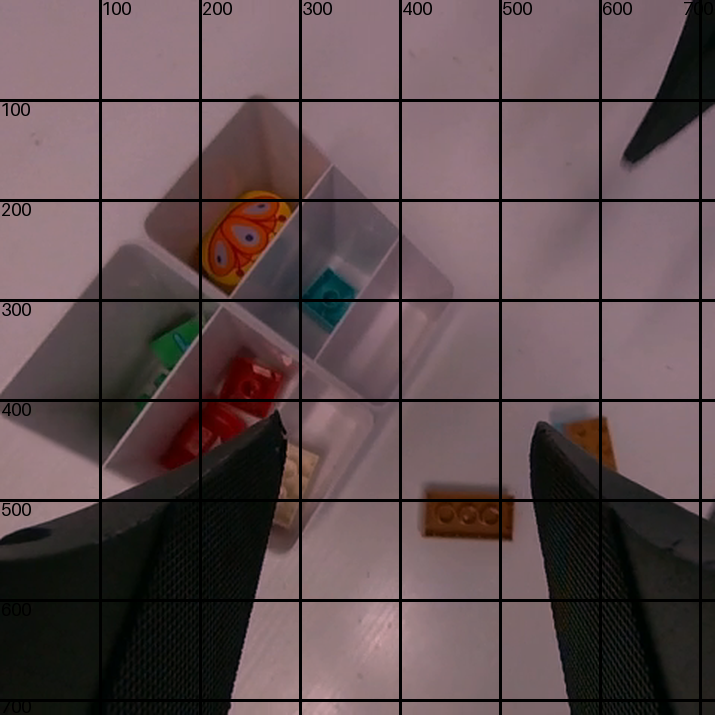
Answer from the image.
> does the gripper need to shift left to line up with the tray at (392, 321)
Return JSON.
{"value": true}
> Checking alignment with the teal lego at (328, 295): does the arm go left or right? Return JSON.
{"value": "left"}
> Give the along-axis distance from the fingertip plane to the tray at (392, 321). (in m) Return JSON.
{"value_m": 0.208}
